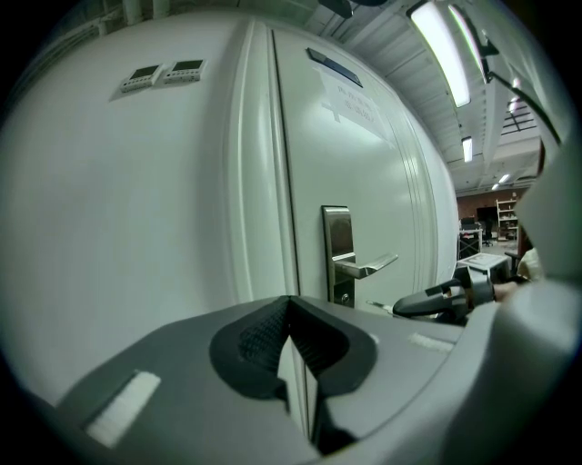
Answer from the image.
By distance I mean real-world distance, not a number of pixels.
Question: Please estimate how far the point at column 356, row 275 lies from the point at column 373, row 289.
Answer: About 16.4 cm.

Question: Find the depth of the point at column 255, row 179.
Answer: About 19.4 cm.

Question: How far into the scene is the point at column 373, row 289, counting from the camera?
Answer: About 31.8 cm.

Question: Between the point at column 329, row 249 and the point at column 412, row 250, which is nearer the lens?
Answer: The point at column 329, row 249.

Question: What's the range from the camera to the point at column 376, row 208?
Answer: About 33.2 cm.

Question: Would you say the point at column 356, row 275 lies more than 11 cm from where the camera is? Answer yes or no.
Answer: Yes.

Question: Work out how far the point at column 329, row 249 is from the point at column 412, row 250.
Answer: About 46.1 cm.

Question: Determine the distance from the point at column 376, row 208 to the point at column 255, row 179.
Answer: About 31.9 cm.

